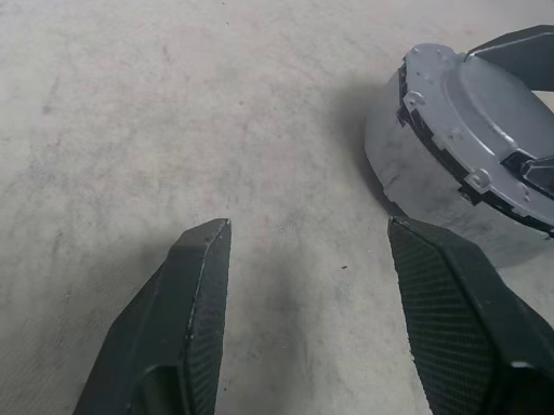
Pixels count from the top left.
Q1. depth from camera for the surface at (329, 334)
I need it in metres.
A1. 0.117 m

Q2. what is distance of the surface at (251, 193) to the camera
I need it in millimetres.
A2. 134 mm

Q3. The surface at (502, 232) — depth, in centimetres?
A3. 13.7 cm

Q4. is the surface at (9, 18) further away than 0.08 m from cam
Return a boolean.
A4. True

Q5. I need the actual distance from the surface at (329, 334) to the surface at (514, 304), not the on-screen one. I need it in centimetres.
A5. 5.8 cm

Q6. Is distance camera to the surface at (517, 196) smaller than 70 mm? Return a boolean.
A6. False

